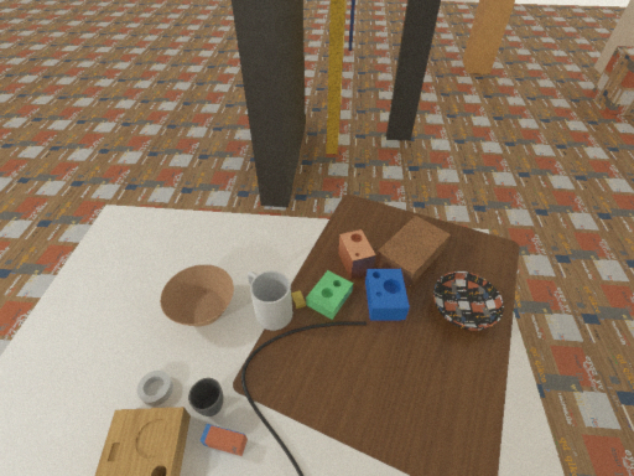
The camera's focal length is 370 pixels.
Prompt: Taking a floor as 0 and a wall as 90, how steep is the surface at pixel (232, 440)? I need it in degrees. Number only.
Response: 1

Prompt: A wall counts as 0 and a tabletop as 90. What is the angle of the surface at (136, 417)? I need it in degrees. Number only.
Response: 90

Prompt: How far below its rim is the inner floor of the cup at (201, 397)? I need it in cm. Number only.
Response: 5

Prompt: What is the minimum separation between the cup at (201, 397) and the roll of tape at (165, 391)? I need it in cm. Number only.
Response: 5

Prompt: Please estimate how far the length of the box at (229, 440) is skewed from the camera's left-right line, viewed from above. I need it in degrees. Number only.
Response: 14

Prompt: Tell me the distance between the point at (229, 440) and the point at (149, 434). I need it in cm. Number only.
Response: 12

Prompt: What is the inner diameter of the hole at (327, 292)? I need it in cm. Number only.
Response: 2

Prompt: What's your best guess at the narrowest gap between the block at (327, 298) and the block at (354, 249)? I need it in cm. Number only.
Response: 2

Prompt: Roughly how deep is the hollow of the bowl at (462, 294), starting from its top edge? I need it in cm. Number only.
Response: 3

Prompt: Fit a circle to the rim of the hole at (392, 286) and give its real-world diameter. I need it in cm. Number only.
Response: 3

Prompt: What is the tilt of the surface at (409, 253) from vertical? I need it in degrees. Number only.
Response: 90

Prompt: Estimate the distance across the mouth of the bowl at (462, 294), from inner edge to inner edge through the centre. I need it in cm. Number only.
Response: 12

